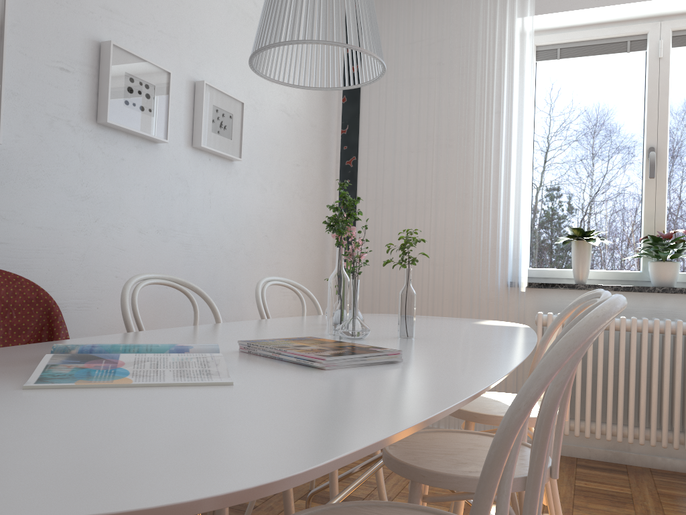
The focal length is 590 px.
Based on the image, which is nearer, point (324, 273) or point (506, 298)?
point (506, 298)

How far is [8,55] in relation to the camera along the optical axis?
1677mm

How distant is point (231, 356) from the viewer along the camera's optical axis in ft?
3.66

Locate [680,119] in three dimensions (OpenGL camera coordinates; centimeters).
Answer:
(187, 83, -330)

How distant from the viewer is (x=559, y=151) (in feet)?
11.6

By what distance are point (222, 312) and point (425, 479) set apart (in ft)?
5.22

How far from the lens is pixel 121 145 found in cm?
209

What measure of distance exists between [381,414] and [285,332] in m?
0.95

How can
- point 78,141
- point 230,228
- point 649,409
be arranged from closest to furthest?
point 78,141
point 230,228
point 649,409

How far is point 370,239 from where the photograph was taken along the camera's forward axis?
3635 millimetres

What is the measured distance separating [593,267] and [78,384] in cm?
323

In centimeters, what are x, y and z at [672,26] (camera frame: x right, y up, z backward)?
(182, 134, -329)

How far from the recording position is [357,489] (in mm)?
2599

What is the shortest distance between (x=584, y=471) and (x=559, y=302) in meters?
0.88

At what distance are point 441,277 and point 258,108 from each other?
141 cm

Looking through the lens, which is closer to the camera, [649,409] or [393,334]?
[393,334]

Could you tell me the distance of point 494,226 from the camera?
3.34 metres

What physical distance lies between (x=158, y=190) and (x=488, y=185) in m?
1.89

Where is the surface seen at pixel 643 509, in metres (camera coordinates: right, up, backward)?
(1.26, -1.01, -2.49)

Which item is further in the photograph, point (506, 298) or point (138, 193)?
point (506, 298)

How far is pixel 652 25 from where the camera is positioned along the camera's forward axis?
3330 millimetres

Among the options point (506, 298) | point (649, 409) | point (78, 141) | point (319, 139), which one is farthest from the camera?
point (319, 139)

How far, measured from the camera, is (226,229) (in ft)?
8.86
